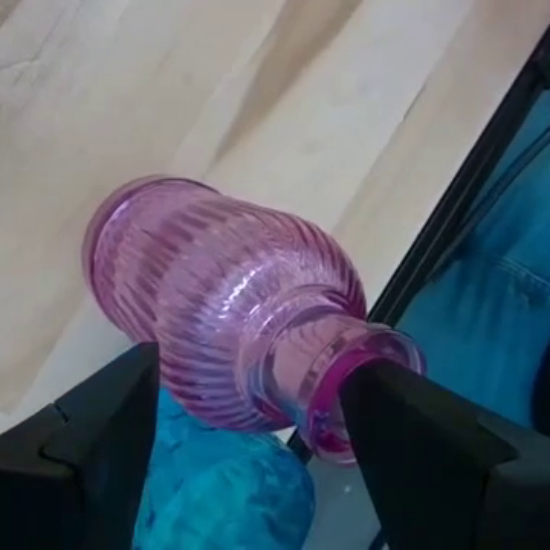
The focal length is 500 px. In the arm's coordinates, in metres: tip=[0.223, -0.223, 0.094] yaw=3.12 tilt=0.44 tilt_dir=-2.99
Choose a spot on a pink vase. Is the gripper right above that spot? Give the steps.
Pink vase: pixel (231, 312)
Going straight down, the gripper lands at: (256, 365)
Error right in the picture ≈ 0.000 m
Error up in the picture ≈ 0.010 m
Picture right, in the arm's axes = (cos(yaw), sin(yaw)) = (cos(3.12), sin(3.12)) = (-1.000, 0.022)
Picture up, in the arm's axes = (-sin(yaw), cos(yaw)) = (-0.022, -1.000)
Move = error right × picture right + error up × picture up = 0.000 × (-1.000, 0.022) + 0.010 × (-0.022, -1.000) = (0.000, -0.010) m
New position = tip + move = (0.223, -0.223) + (0.000, -0.010) = (0.223, -0.233) m
Distance to move = √(0.000² + (-0.010)²) = 0.010 m
Lined up (within 0.02 m)? 0.010 < 0.02, so yes
